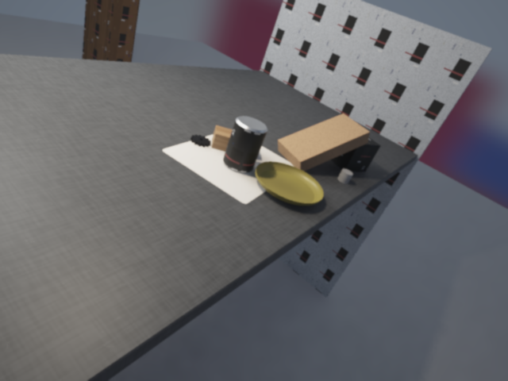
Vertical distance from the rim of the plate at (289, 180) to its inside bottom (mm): 17
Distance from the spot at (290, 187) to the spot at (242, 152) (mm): 140
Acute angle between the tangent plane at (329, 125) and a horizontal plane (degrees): 27
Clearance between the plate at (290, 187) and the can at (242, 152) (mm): 7
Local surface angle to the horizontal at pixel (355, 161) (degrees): 90
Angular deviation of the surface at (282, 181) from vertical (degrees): 90
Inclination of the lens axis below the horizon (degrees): 30
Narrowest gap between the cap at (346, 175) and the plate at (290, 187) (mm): 127
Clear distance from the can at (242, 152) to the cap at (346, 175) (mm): 261
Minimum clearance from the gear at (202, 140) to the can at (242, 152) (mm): 54
